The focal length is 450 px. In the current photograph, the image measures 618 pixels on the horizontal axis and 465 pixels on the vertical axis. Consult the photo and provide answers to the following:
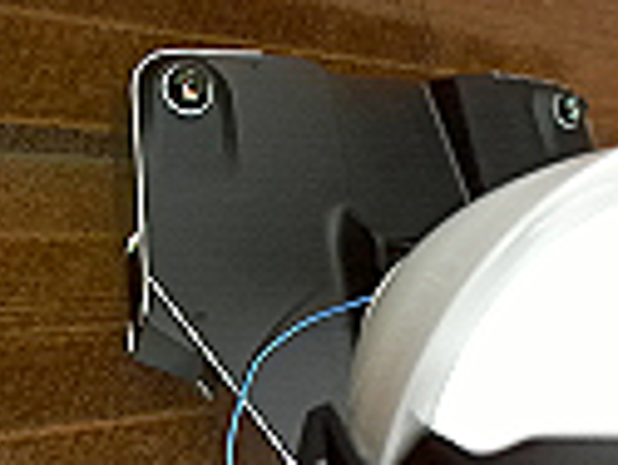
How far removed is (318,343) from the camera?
446 mm

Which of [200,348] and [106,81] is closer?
[200,348]

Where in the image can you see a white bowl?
(541, 309)

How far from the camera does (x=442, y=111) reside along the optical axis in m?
0.625

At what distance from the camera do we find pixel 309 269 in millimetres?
462

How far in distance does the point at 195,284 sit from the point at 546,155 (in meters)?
0.510

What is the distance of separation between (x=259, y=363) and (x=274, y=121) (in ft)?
0.842

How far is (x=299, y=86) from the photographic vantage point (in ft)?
1.683

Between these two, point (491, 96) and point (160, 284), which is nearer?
point (160, 284)

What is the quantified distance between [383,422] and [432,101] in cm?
53.9

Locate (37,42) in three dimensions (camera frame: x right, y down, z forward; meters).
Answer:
(-0.423, -0.297, 0.673)

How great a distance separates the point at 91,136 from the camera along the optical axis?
683mm

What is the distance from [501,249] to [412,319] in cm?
4.3

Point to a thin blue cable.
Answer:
[269, 348]

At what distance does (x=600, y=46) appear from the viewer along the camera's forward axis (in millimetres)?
1172

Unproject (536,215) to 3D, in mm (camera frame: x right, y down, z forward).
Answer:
(81, -6, 166)

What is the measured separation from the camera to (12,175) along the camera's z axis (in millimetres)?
635

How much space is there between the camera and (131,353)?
2.161 ft

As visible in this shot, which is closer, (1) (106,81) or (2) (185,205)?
(2) (185,205)
